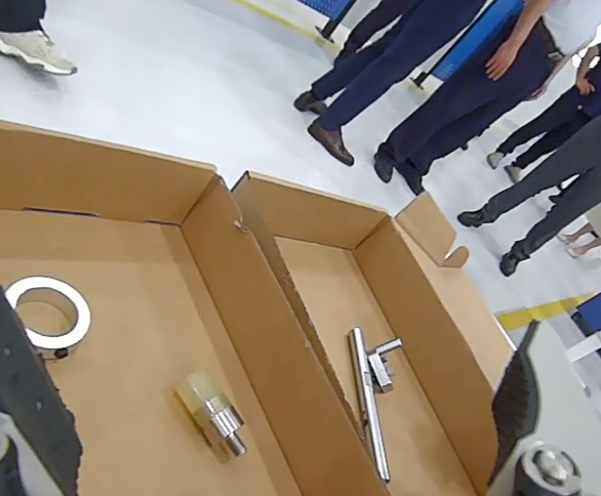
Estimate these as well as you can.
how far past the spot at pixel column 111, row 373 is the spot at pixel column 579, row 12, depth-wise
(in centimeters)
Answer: 194.5
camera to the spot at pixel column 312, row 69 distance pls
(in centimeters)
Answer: 309.1
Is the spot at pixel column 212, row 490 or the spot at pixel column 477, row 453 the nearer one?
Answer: spot at pixel column 212, row 490
